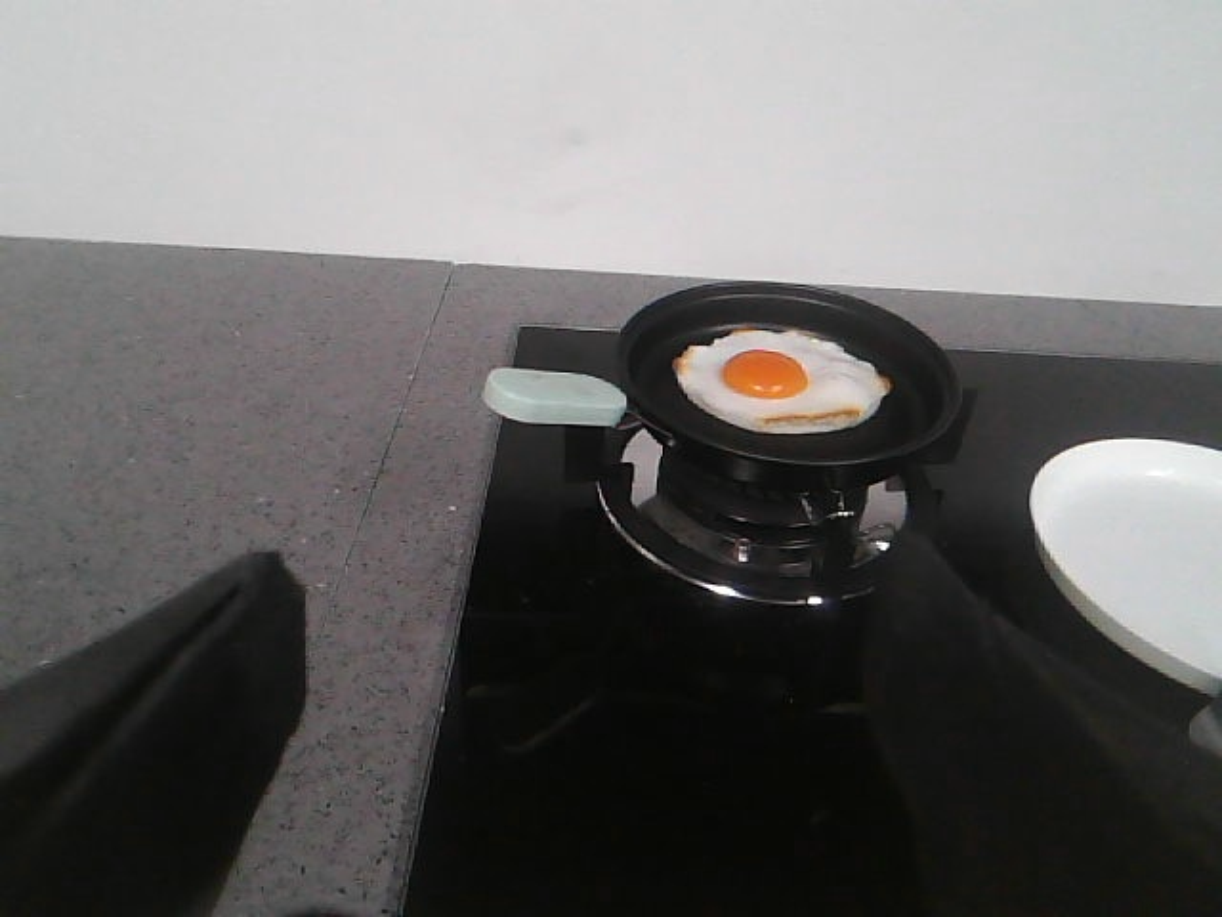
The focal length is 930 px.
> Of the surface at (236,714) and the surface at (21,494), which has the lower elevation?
The surface at (21,494).
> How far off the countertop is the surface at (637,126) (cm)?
Roughly 11.3 cm.
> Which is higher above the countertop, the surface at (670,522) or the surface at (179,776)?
The surface at (179,776).
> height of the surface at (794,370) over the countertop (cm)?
Roughly 8.0 cm.
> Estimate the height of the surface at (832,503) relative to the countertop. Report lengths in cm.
Roughly 5.3 cm.
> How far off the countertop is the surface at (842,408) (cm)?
Roughly 7.7 cm.
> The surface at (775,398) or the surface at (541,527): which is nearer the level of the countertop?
The surface at (541,527).
